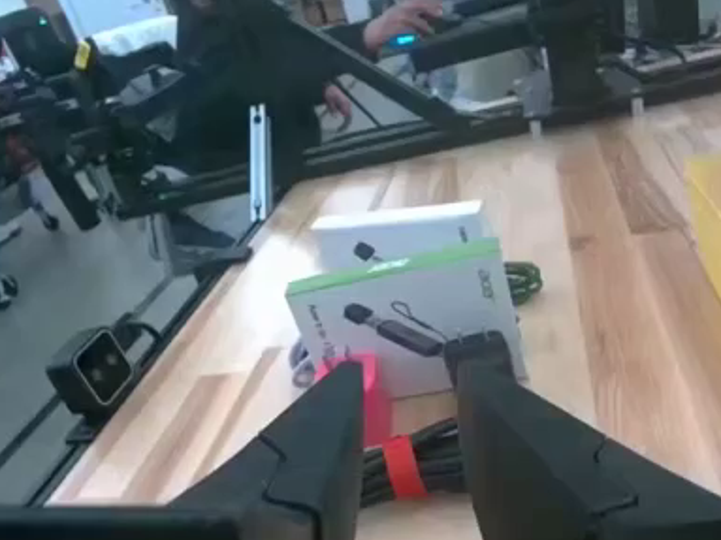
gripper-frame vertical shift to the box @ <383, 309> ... down by 0.07m
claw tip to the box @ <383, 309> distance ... 0.22m
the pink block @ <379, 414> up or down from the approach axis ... down
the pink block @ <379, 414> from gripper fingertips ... 0.22m
